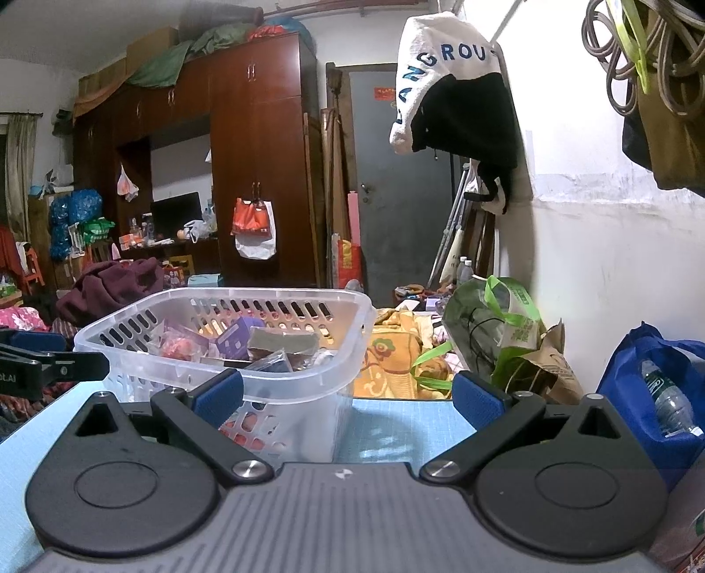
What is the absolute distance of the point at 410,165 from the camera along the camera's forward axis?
95.06 inches

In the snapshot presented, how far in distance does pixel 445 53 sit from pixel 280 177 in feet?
5.168

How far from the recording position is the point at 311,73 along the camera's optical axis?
2258mm

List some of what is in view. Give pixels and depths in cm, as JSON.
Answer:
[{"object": "purple box", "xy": [233, 339], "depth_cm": 33.8}]

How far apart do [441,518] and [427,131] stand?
3.832ft

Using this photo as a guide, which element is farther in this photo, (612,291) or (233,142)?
(233,142)

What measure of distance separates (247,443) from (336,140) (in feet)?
8.696

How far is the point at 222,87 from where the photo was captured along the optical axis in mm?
2074

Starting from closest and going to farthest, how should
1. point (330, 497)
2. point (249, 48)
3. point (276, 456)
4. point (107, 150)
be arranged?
point (330, 497)
point (276, 456)
point (249, 48)
point (107, 150)

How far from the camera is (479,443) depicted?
0.209 feet

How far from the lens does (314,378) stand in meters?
0.190

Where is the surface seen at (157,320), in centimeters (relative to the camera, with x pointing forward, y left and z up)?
(36.8, 24.4, -3.3)

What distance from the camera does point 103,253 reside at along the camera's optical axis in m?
2.380

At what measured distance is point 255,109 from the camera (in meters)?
2.116

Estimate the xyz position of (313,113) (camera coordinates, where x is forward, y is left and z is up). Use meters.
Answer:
(2.322, 0.286, 1.435)

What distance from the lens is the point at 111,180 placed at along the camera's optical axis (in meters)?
2.422

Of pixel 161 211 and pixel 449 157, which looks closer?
pixel 449 157

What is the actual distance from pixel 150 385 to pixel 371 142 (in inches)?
99.65
